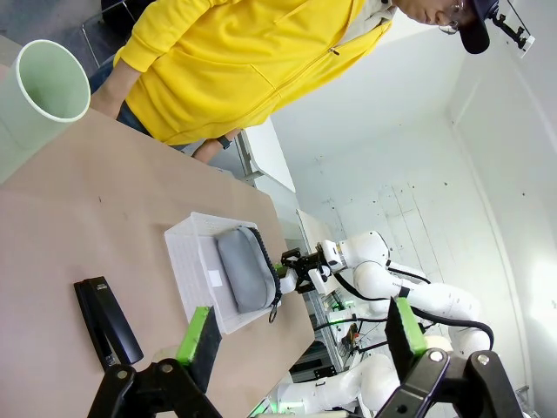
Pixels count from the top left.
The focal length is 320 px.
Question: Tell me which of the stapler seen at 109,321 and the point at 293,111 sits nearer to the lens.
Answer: the stapler seen at 109,321

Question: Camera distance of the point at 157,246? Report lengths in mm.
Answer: approx. 520 mm

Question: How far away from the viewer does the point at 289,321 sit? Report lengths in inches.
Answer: approx. 37.6 in

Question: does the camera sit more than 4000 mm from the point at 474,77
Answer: no

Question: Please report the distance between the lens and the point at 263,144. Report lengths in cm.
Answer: approx. 156.9 cm

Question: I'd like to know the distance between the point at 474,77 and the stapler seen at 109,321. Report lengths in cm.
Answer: approx. 347.0 cm

